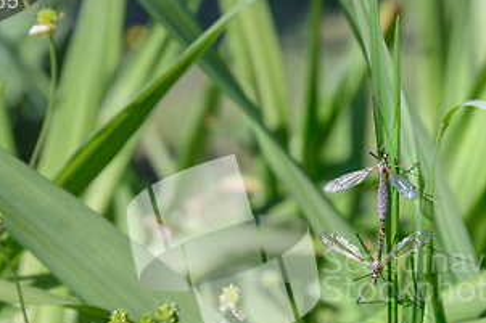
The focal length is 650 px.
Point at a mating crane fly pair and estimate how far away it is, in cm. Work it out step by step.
Position in the image: (382, 216)
Opposite edges: (358, 302), (391, 129)
Apparent size = √((391 − 358)² + (302 − 129)²) = 176 px
Actual size ≈ 5.6 cm
Depth = focal length × actual size ÷ apparent size = 650 × 5.6 ÷ 176 = 20.7 cm
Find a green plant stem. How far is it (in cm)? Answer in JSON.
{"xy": [24, 317], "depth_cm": 20.0}
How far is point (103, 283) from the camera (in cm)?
23.8
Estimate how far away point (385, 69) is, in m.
0.196
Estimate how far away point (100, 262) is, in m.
0.240
